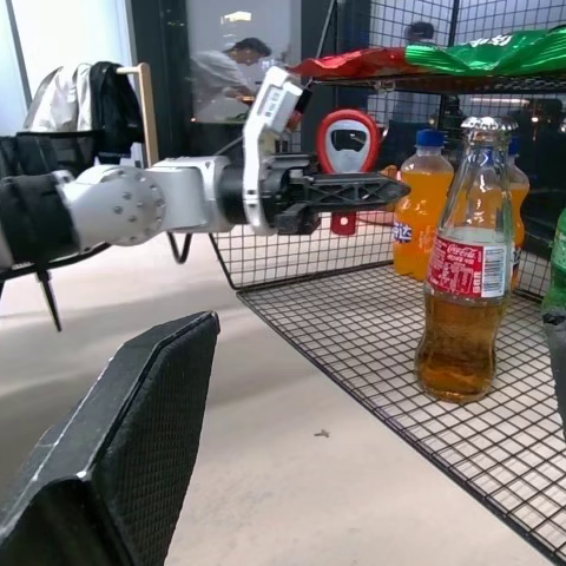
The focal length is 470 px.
Q: Tell me the width of the bottle @ 467,285 in the real world.
[A] 2.6 cm [B] 4.7 cm [C] 1.4 cm
A: B
Q: Estimate depth: the bottle @ 467,285.
[A] 88.5 cm [B] 49.8 cm [C] 28.0 cm
A: C
Q: Next: overall length of the bottle @ 467,285.
[A] 95.0 cm [B] 30.8 cm [C] 17.5 cm [D] 54.1 cm
A: C
